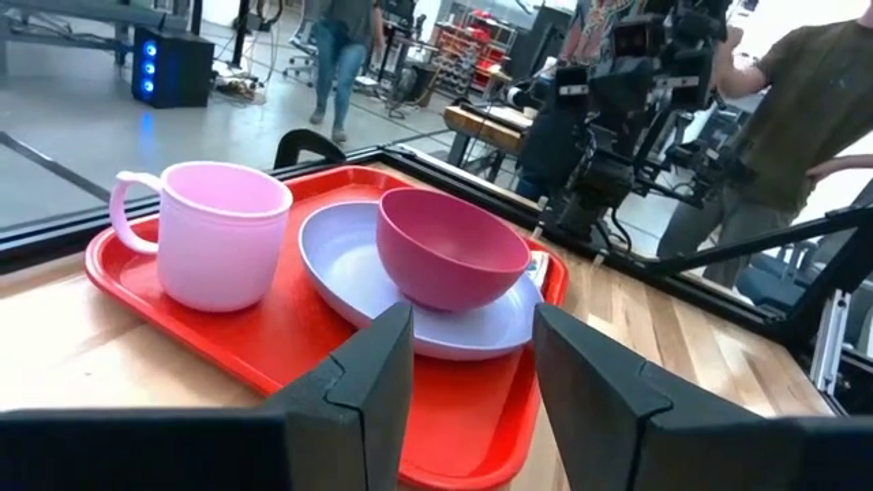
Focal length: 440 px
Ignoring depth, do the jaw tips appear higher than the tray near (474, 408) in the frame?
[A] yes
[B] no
A

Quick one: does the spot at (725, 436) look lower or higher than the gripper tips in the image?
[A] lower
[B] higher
A

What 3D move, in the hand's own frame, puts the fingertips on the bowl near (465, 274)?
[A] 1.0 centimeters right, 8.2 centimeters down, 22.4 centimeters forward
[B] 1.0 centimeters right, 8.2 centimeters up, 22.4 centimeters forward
A

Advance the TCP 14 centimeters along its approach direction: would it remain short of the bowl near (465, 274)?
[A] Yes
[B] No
A

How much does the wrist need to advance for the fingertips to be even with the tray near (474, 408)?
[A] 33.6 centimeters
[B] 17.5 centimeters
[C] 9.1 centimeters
B

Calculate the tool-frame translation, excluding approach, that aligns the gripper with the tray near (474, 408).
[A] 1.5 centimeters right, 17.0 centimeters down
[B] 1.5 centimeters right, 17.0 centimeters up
A

